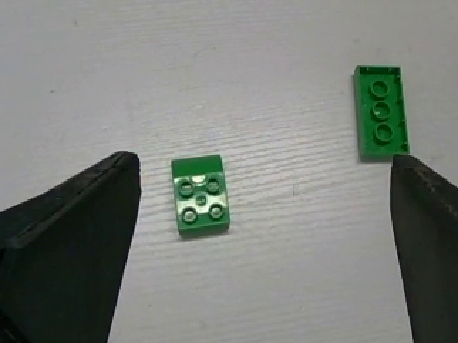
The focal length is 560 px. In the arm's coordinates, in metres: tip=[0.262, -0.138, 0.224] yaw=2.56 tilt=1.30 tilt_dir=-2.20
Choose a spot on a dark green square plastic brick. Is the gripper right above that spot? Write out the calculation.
Dark green square plastic brick: at (201, 194)
Where the gripper would land: (217, 267)
Gap right in the picture: about -0.012 m
Gap up in the picture: about 0.041 m
Picture right, in the arm's axes = (cos(yaw), sin(yaw)) = (cos(2.56), sin(2.56)) = (-0.836, 0.549)
Picture up, in the arm's axes = (-sin(yaw), cos(yaw)) = (-0.549, -0.836)
Move = gap right * picture right + gap up * picture up = -0.012 * (-0.836, 0.549) + 0.041 * (-0.549, -0.836) = (-0.012, -0.041) m
New position = tip + move = (0.262, -0.138) + (-0.012, -0.041) = (0.250, -0.179) m
Distance to move = sqrt((-0.012)^2 + (-0.041)^2) = 0.043 m
Lined up (within 0.02 m)? 0.043 >= 0.02, so no
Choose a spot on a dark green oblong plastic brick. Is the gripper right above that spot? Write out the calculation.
Dark green oblong plastic brick: at (380, 111)
Where the gripper would land: (217, 267)
Gap right in the picture: about 0.106 m
Gap up in the picture: about 0.106 m
Picture right, in the arm's axes = (cos(yaw), sin(yaw)) = (cos(2.56), sin(2.56)) = (-0.836, 0.549)
Picture up, in the arm's axes = (-sin(yaw), cos(yaw)) = (-0.549, -0.836)
Move = gap right * picture right + gap up * picture up = 0.106 * (-0.836, 0.549) + 0.106 * (-0.549, -0.836) = (-0.147, -0.030) m
New position = tip + move = (0.262, -0.138) + (-0.147, -0.030) = (0.115, -0.168) m
Distance to move = sqrt((-0.147)^2 + (-0.030)^2) = 0.150 m
Lined up (within 0.02 m)? 0.150 >= 0.02, so no
